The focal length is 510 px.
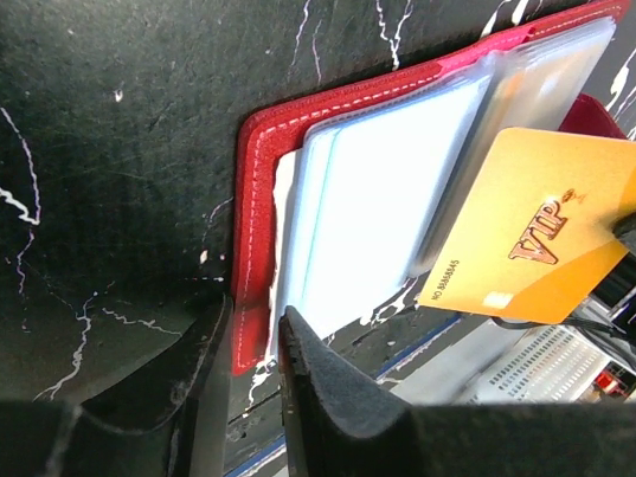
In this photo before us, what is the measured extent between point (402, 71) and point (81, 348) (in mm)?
101

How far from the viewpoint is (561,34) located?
0.546 ft

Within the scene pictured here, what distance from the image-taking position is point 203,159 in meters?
0.103

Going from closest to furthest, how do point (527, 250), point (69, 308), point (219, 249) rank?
1. point (69, 308)
2. point (219, 249)
3. point (527, 250)

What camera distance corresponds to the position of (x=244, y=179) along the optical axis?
111 millimetres

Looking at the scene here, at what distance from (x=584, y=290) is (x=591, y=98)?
7.5cm

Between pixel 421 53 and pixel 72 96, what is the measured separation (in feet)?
0.293

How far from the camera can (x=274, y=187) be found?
11.8 cm

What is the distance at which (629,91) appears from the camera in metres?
0.295

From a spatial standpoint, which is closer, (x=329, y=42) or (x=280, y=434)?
(x=329, y=42)

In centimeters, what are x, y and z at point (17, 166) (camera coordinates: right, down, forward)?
(-4.7, -1.1, 7.5)

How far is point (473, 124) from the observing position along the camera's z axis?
0.154 m

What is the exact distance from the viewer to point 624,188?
152 mm

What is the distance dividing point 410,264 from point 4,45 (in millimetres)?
150

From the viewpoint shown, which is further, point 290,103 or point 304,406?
point 290,103

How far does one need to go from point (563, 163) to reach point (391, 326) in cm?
16.2

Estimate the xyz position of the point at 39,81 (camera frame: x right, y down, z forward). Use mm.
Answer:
(-40, -23, 70)

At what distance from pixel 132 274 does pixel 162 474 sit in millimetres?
67

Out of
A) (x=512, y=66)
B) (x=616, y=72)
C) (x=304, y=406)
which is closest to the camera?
(x=304, y=406)

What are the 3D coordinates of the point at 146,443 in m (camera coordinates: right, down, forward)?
(-0.015, 0.018, 0.043)

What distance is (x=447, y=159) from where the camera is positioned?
0.508ft

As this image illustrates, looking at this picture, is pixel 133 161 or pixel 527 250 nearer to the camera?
pixel 133 161

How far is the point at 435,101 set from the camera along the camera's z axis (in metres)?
0.132
